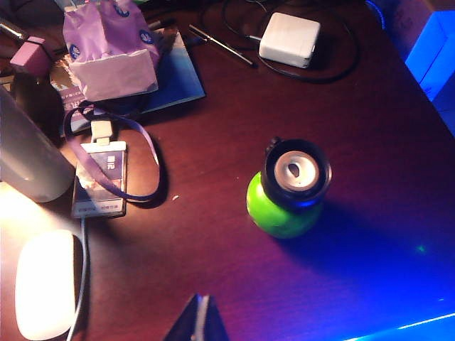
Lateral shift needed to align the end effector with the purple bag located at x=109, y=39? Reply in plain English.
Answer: The sideways correction needed to align the end effector with the purple bag located at x=109, y=39 is 0.147 m left.
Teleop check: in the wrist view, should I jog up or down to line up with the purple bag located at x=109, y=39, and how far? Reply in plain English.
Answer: Aligning the fingers with the purple bag located at x=109, y=39, as seen in the wrist camera, takes a vertical move of 0.028 m up.
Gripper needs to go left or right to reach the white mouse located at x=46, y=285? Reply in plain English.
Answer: To line up with the white mouse located at x=46, y=285, the gripper must shift left.
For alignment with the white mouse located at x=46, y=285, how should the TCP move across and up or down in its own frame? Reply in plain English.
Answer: The alignment correction needed for the white mouse located at x=46, y=285 in the gripper's frame is 0.189 m left and 0.191 m down.
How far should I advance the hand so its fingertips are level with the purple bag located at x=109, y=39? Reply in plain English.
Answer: The approach depth from the fingertips to the purple bag located at x=109, y=39 is about 0.364 m.
